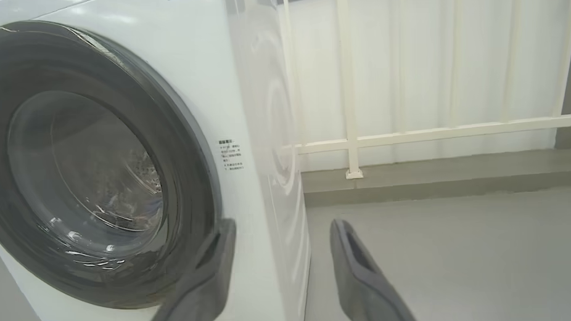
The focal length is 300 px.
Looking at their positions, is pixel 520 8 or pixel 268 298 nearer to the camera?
pixel 268 298

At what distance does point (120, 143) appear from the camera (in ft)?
1.70

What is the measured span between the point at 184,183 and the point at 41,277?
0.38 meters

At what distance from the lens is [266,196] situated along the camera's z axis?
0.46 meters

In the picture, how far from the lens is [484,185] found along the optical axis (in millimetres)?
1105

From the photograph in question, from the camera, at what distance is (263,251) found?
47.2 centimetres

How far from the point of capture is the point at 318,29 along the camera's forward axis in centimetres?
112.9

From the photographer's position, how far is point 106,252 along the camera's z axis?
0.53m

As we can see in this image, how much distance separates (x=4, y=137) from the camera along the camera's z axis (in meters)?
0.47

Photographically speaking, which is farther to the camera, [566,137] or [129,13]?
[566,137]

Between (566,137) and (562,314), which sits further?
(566,137)

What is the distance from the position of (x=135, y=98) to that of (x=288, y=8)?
868 millimetres

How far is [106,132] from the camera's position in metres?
0.51

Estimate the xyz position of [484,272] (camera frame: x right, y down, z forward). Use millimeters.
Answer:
(503, 283, 755)

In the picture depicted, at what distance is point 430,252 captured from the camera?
0.86 m

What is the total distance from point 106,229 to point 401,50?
1.07m

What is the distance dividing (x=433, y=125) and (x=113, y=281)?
1.18m

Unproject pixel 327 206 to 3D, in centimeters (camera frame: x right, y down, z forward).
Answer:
(16.5, 18.4, 120.7)

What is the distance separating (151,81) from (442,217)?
99.2 cm

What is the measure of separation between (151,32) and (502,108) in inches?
48.48

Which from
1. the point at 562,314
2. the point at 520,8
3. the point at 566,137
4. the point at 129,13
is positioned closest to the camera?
the point at 129,13

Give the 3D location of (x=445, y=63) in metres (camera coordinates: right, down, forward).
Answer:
(0.579, -0.352, 1.126)

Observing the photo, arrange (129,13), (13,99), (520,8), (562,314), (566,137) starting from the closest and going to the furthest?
(129,13) → (13,99) → (562,314) → (520,8) → (566,137)
